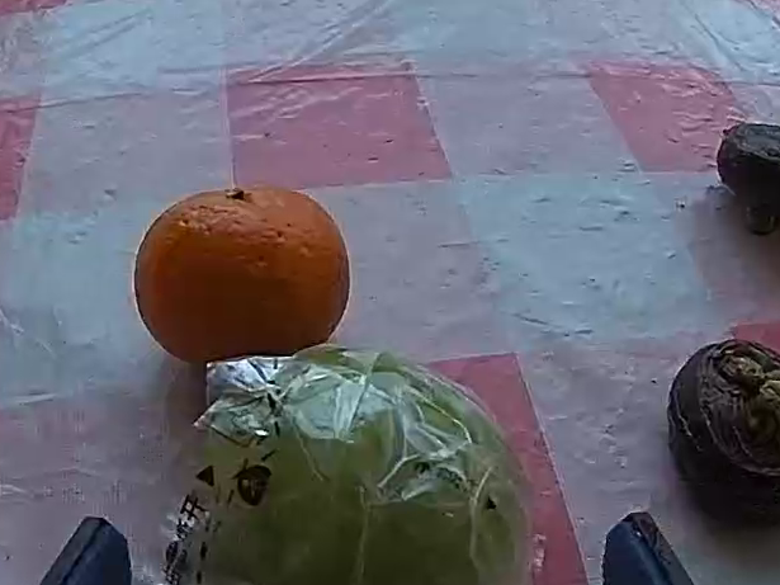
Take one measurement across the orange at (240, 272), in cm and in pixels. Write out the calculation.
True span ≈ 4.0 cm
Opposite edges: (135, 284), (348, 261)
Span in the image = √((348 - 135)² + (284 - 261)²) = 214 px
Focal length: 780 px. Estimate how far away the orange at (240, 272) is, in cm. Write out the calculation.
Distance = focal length · true span / span in the image = 780 · 4.0 / 214 = 14.6 cm
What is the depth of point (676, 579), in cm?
9.4
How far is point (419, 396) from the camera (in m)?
0.12
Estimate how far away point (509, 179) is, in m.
0.20
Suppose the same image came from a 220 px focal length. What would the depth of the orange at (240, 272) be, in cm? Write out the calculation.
Distance = focal length · true span / span in the image = 220 · 4.0 / 214 = 4.1 cm
